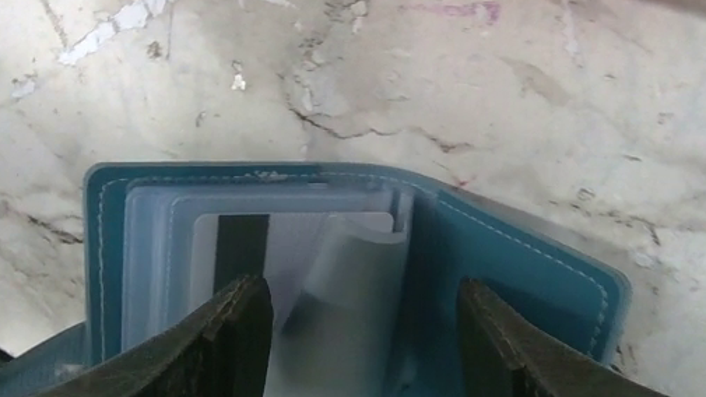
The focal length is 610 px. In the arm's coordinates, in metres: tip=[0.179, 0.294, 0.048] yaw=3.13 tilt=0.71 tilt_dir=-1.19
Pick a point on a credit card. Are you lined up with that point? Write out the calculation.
Credit card: at (238, 242)
Where the gripper would land, going straight down: (380, 273)
Gap right in the picture ≈ -0.032 m
Gap up in the picture ≈ 0.011 m
Picture right, in the arm's axes = (cos(yaw), sin(yaw)) = (cos(3.13), sin(3.13)) = (-1.000, 0.012)
Picture up, in the arm's axes = (-sin(yaw), cos(yaw)) = (-0.012, -1.000)
Move = gap right × picture right + gap up × picture up = -0.032 × (-1.000, 0.012) + 0.011 × (-0.012, -1.000) = (0.032, -0.011) m
New position = tip + move = (0.179, 0.294) + (0.032, -0.011) = (0.211, 0.283) m
Distance to move = √(0.032² + (-0.011)²) = 0.034 m
Lined up (within 0.02 m)? 0.034 ≥ 0.02, so no
